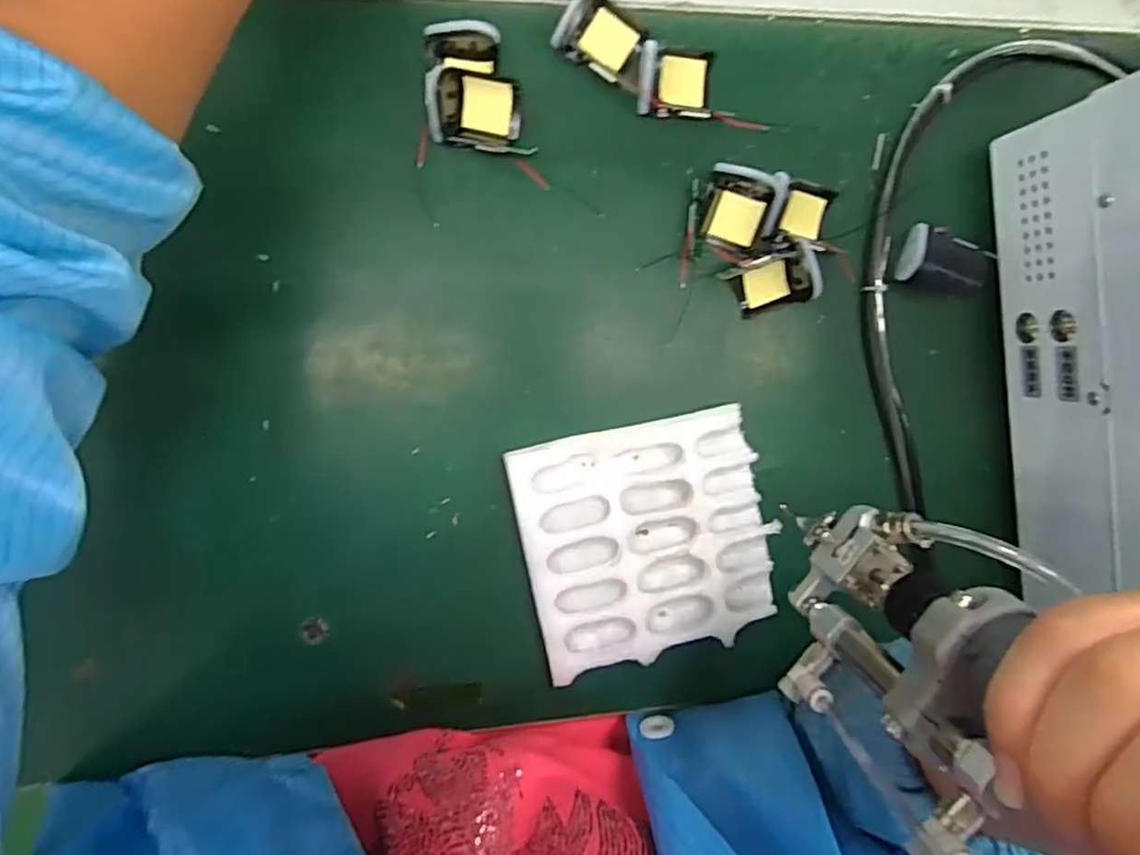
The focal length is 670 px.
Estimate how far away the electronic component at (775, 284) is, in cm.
37.4
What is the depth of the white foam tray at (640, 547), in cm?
37.1
